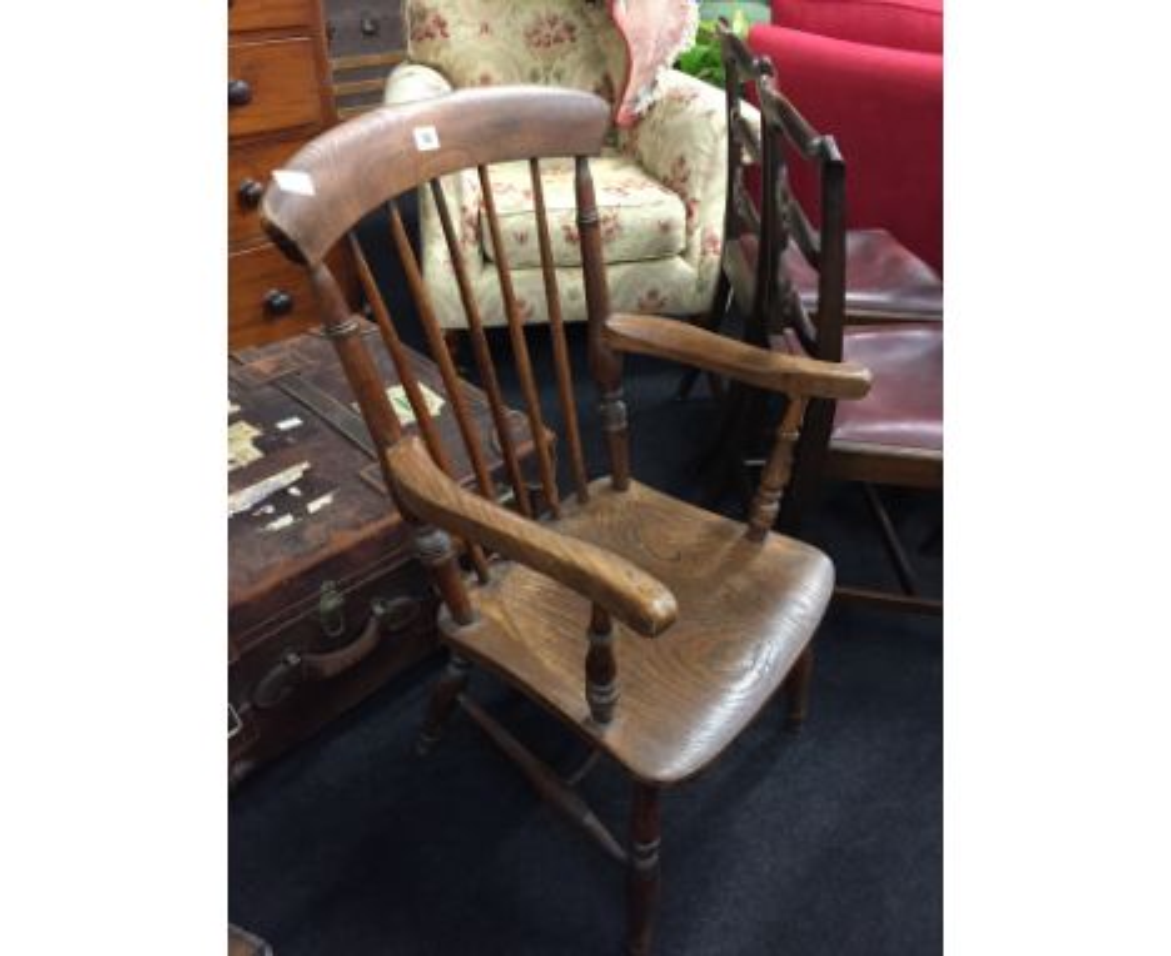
Operator: What's the distance to the curved top rail from the camera position? Reply in plain English.
Robot: The distance from the camera to the curved top rail comes out to 5.0 ft.
Operator: How much distance separates the camera from the chair back spindle at (519, 349)? Reply in plain English.
Robot: Relative to the camera, the chair back spindle at (519, 349) sits at a depth of 5.7 ft.
Operator: From this vantage point, how far off is the wooden chair seat at (676, 664)? Reply in plain English.
Robot: The range from the camera to the wooden chair seat at (676, 664) is 5.2 ft.
Operator: which of the surface at (646, 11) and the surface at (929, 389) does the camera see from farther away
Reply in plain English.
Robot: Of the surface at (646, 11) and the surface at (929, 389), the one with the larger depth is the surface at (646, 11).
Operator: How far from the curved top rail at (419, 156) is the armchair cushion at (619, 213)? Reply in plain English.
Robot: The curved top rail at (419, 156) lies at a distance from the armchair cushion at (619, 213) of about 3.7 ft.
Operator: Guess how far the surface at (897, 809) is from the lens. Reply in plain English.
Robot: The surface at (897, 809) is at a depth of 6.3 ft.
Operator: Which is the more distant of the surface at (804, 732) and the armchair cushion at (619, 213)? Reply in plain English.
Robot: In this photo, of the surface at (804, 732) and the armchair cushion at (619, 213), the more distant one is the armchair cushion at (619, 213).
Operator: Distance, the surface at (804, 732) to the wooden chair seat at (676, 664)? Reply in plain English.
Robot: The real-world distance between the surface at (804, 732) and the wooden chair seat at (676, 664) is approximately 1.8 ft.
